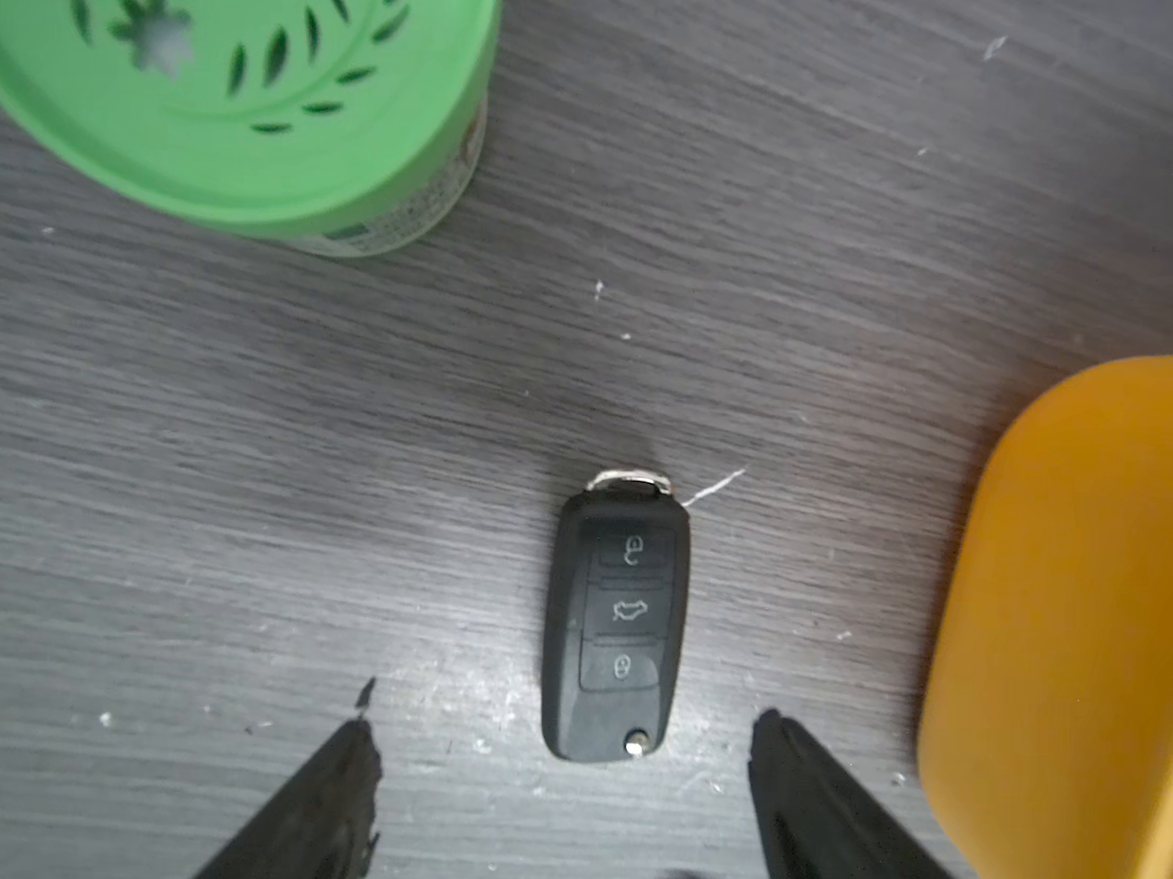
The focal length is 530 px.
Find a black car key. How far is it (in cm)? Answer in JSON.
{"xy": [616, 599], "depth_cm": 12.4}
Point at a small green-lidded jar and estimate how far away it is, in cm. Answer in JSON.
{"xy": [281, 119], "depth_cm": 6.7}
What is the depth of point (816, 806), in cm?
7.7
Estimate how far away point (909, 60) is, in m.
0.127
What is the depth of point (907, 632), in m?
0.156
